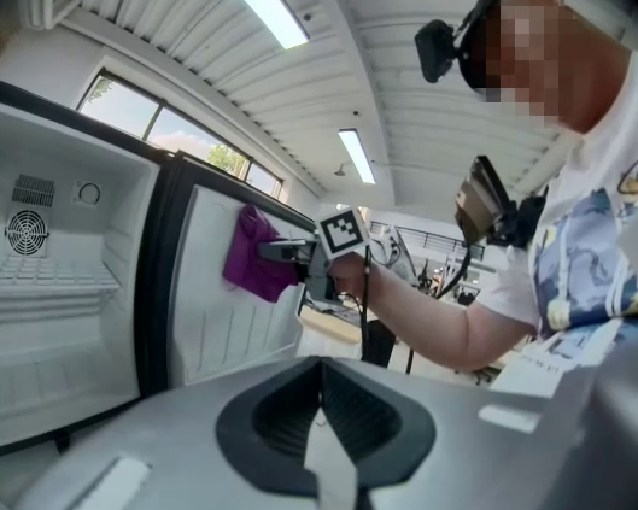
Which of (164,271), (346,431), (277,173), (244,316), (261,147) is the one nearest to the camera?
(346,431)

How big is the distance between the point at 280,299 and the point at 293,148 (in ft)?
10.23

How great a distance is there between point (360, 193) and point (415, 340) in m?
4.01

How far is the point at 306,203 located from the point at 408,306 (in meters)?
3.92

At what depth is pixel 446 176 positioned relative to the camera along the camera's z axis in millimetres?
2265

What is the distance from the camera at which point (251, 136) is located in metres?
2.36

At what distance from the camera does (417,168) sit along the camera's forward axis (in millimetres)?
2272

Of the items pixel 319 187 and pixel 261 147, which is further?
pixel 319 187

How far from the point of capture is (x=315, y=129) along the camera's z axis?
223.2 cm

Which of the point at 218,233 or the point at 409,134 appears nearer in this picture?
the point at 218,233

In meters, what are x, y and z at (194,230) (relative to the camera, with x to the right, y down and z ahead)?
(-0.173, -0.037, 0.225)

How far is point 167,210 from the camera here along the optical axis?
0.17 metres

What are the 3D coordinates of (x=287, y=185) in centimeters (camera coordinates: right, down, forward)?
(-61.2, -139.2, 348.0)

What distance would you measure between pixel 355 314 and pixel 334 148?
95.30 inches

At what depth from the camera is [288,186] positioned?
3.45 meters

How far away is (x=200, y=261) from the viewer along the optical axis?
246mm

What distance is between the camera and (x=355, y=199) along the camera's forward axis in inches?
154.65

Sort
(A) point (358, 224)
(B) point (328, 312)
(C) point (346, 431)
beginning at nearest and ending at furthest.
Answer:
(C) point (346, 431), (A) point (358, 224), (B) point (328, 312)

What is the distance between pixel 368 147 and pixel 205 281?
2.71m

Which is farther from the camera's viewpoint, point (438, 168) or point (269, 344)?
point (438, 168)

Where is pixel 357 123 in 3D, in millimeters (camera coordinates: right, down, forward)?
(455, -1563, 1906)

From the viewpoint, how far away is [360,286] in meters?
0.30

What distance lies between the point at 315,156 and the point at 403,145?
1.48m
